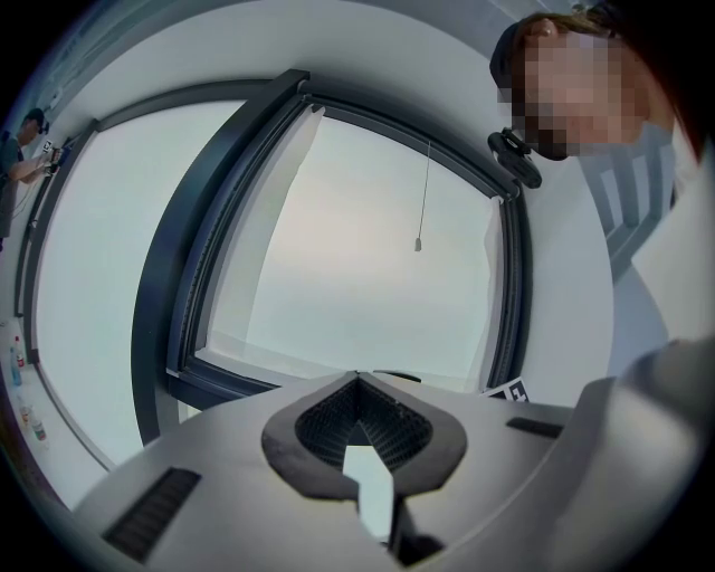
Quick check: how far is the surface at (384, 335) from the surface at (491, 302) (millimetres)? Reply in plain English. Just about 379 mm.
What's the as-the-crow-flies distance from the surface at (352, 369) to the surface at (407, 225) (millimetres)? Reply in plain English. That's roughly 379 mm.
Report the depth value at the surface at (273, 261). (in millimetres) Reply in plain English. Its depth is about 340 mm.
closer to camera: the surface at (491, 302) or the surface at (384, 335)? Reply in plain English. Closer: the surface at (384, 335)
